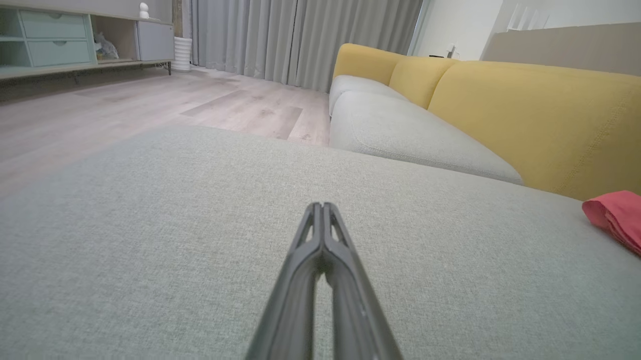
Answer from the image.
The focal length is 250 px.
The direct distance between the surface at 541,271 and the surface at 593,154 works out to 2.0 feet.
The distance between the lens and the surface at 114,244 is 0.6 feet.
Of the surface at 242,57 and the surface at 541,271, the lower depth value goes to the surface at 541,271.
The surface at 593,154 and the surface at 112,103 differ in depth, and the closer of them is the surface at 593,154.
The depth at the surface at 429,83 is 5.3 feet.
